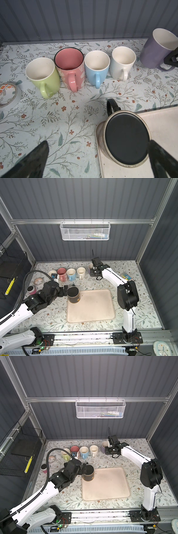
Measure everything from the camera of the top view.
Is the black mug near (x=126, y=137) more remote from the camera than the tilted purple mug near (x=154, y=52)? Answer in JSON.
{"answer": false}

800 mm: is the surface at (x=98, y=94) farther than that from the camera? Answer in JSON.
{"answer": false}

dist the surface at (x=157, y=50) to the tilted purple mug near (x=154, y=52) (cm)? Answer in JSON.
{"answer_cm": 1.1}

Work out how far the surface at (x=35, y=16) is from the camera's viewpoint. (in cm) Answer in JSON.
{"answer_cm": 46.3}

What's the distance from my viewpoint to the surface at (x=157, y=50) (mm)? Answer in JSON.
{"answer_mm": 264}

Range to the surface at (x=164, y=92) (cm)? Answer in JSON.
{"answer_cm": 36.7}

